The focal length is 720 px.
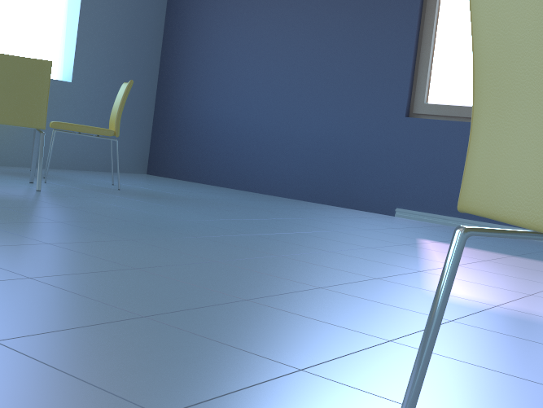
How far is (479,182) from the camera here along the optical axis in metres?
0.78

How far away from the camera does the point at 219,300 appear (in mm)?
1745

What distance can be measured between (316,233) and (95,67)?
3.24 m

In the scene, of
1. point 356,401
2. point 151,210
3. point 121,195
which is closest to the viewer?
point 356,401

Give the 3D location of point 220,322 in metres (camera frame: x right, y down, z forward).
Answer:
(-0.11, 0.25, 1.54)

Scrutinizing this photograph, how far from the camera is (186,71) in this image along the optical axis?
20.8ft

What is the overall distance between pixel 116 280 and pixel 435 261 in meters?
1.57

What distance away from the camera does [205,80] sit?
6213 mm

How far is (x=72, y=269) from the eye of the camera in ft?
6.18

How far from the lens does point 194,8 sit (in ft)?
20.7

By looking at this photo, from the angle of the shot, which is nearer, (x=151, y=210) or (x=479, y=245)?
(x=151, y=210)

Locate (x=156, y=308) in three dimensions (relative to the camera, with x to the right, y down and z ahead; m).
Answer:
(-0.25, 0.23, 1.59)

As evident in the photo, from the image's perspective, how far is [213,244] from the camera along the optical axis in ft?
8.75

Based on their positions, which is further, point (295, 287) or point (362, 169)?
point (362, 169)

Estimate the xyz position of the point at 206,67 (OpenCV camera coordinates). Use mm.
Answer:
(-567, -1190, 6210)

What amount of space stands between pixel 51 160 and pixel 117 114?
4.88 feet

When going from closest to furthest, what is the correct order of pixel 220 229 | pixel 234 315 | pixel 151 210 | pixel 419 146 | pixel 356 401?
pixel 356 401 < pixel 234 315 < pixel 220 229 < pixel 151 210 < pixel 419 146

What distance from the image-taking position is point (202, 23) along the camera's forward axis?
624 centimetres

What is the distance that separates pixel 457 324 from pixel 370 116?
361 cm

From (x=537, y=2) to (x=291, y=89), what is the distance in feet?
16.8

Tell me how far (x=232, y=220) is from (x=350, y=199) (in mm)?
1973

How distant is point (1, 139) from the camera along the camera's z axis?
17.4 ft

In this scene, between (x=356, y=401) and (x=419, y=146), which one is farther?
(x=419, y=146)
